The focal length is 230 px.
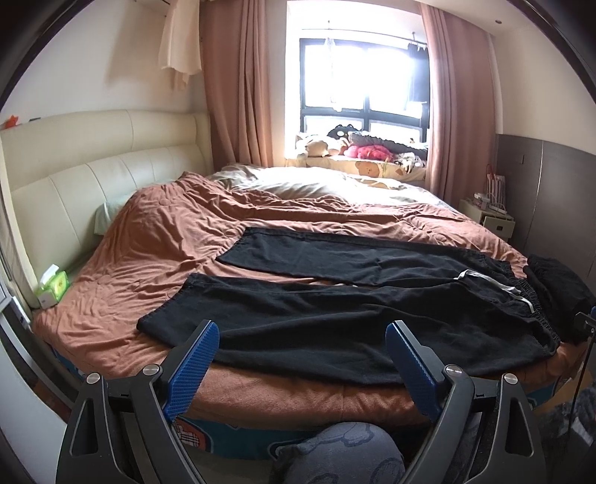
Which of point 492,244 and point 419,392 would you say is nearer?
point 419,392

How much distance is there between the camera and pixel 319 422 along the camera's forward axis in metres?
0.259

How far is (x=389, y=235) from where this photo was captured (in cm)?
76.0

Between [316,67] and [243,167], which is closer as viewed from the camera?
[243,167]

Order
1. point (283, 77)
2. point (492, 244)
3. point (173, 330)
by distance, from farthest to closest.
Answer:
point (283, 77) → point (492, 244) → point (173, 330)

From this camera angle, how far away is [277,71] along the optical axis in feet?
4.395

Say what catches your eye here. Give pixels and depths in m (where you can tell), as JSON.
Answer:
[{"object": "rumpled brown quilt", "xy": [179, 231], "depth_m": 0.724}, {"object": "wide bed", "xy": [123, 283], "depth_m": 0.524}, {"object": "bright window", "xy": [365, 71]}]

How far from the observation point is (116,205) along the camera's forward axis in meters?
0.695

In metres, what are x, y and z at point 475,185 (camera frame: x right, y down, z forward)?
(1.486, -0.616, 1.435)

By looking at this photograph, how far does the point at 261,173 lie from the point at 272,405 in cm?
139.4

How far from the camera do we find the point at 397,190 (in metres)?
1.364

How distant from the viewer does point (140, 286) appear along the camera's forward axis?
514mm

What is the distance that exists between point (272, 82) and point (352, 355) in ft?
6.157

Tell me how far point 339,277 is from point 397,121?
2.503m

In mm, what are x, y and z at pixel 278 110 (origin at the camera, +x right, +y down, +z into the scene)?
(-165, -1162, 1521)

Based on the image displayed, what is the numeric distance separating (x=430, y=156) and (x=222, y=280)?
1792 millimetres

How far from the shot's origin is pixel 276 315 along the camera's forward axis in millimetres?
442

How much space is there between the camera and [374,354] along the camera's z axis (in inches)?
13.16
